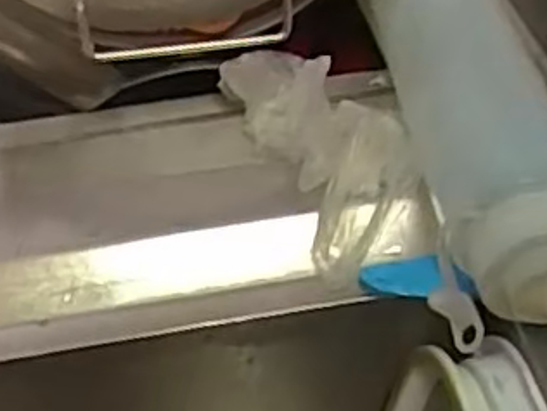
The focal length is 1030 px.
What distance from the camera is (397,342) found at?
489 millimetres

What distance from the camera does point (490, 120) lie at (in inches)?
18.53

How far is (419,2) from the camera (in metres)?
0.521

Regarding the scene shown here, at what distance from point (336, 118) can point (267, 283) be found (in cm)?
10.1

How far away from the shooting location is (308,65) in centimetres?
53.6

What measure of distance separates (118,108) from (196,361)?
17.2 centimetres

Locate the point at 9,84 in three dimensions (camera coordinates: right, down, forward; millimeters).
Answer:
(-163, -75, 631)

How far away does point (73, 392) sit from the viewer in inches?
19.30

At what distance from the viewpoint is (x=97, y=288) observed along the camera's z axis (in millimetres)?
481

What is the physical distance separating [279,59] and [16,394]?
215 mm

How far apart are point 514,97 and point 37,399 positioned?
0.262 m

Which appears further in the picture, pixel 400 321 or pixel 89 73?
pixel 89 73

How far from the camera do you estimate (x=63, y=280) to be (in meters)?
0.477

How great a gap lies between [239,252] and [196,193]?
4.3cm

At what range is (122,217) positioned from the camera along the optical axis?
507 mm

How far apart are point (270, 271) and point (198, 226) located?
0.043 m

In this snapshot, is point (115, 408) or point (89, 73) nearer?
point (115, 408)

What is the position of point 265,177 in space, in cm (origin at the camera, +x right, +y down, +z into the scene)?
(-0.4, -1.4, 51.6)

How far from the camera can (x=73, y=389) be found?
488 mm

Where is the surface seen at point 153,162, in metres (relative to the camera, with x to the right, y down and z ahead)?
(-0.062, -0.022, 0.532)
